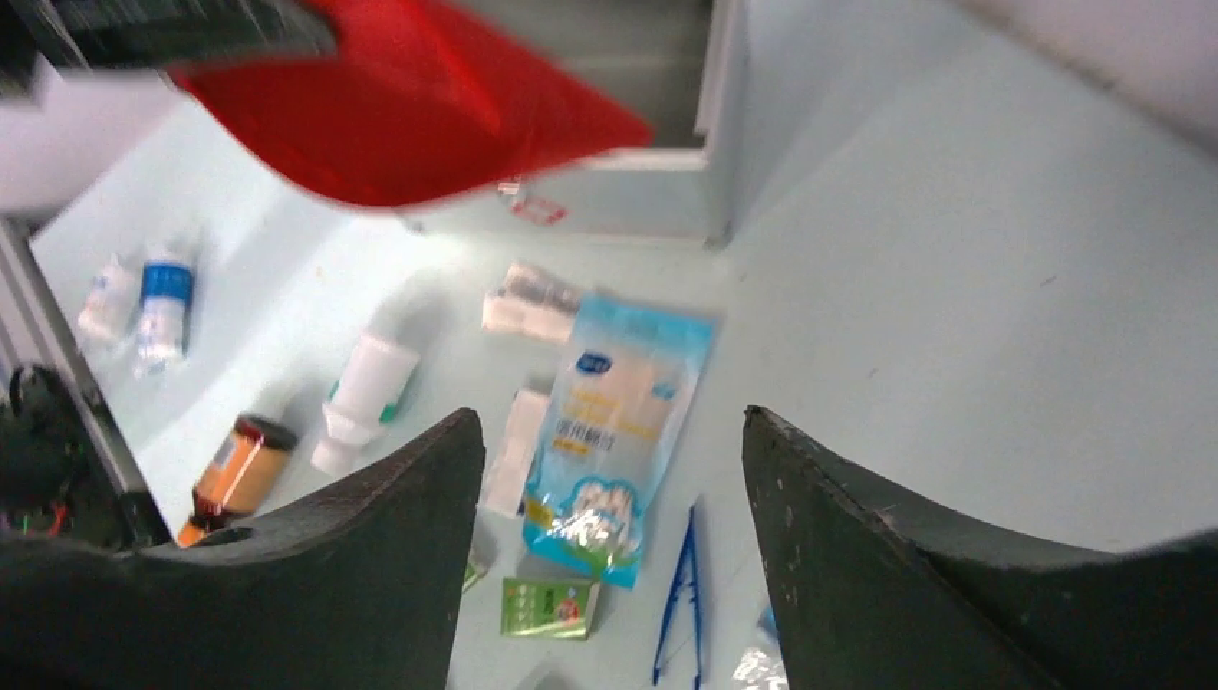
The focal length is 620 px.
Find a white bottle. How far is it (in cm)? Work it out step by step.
Pixel: (365, 396)
Opposite edges: (326, 472), (394, 343)
Size in pixels = sqrt((394 - 326)**2 + (472 - 343)**2) = 146 px
Physical size ~ 10.1 cm
Depth = focal length * physical size / size in pixels = 620 * 10.1 / 146 = 42.9 cm
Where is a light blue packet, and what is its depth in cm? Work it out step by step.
Pixel: (637, 351)
Opposite edges: (568, 565), (650, 308)
Size in pixels = sqrt((650 - 568)**2 + (565 - 308)**2) = 270 px
Physical size ~ 17.9 cm
Depth = focal length * physical size / size in pixels = 620 * 17.9 / 270 = 41.1 cm
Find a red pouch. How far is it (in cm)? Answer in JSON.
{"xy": [433, 114], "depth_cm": 24.0}
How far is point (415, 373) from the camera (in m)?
0.466
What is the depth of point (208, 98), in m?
0.233
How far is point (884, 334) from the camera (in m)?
0.395
